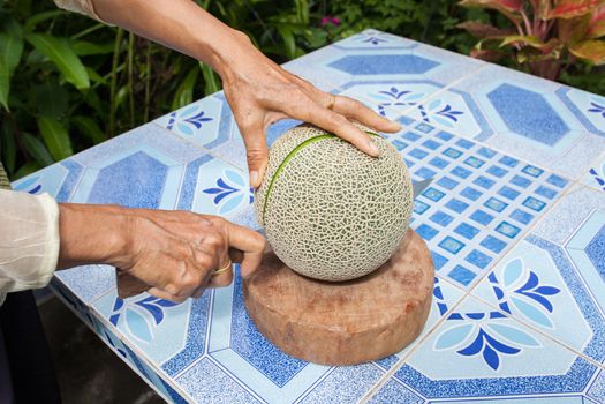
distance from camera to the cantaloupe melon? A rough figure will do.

About 31 in.

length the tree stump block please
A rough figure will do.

About 7 in.

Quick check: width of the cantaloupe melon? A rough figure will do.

About 6 in.

